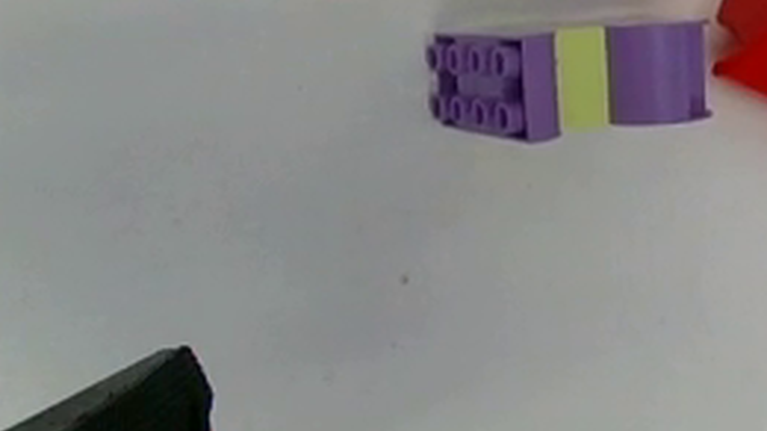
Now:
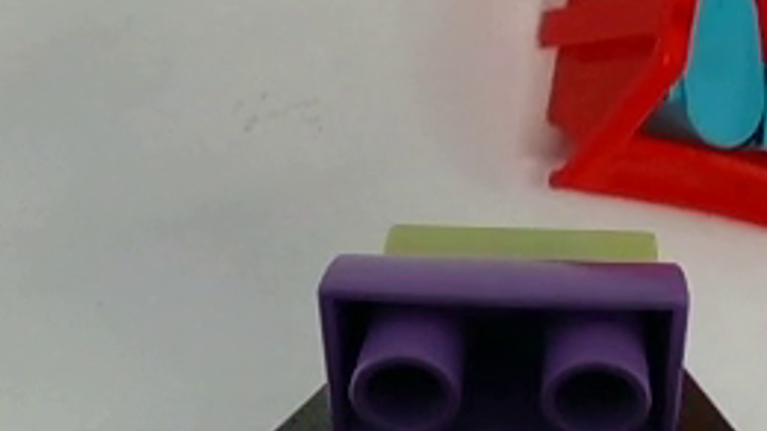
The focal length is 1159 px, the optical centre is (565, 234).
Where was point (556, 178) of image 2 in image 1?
[718, 67]
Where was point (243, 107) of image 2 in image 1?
out of view
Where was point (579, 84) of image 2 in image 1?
out of view
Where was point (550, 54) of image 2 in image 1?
out of view
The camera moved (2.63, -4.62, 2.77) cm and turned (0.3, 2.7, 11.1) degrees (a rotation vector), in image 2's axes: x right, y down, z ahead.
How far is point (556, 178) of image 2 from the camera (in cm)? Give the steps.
In image 1: (718, 67)
Lens distortion: small
Without the rotation = (718, 67) rotated by (-0.3, -2.7, -11.1) degrees = (629, 53)
Shift in y = 53 − 178 = -125 px
Pixels from centre = 53 − 234 = -181 px
Depth = (focal length × move down − pixels from centre × move ahead) / shift = (1159 × (-4.62) − (-181) × 2.77) / (-125) = (-5354.58 − (-501.37)) / (-125) = -4853.21 / (-125) = 38.8 cm
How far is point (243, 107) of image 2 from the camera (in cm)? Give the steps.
In image 1: out of view, so can't triangulate
Estimated depth ≈ 35.4 cm
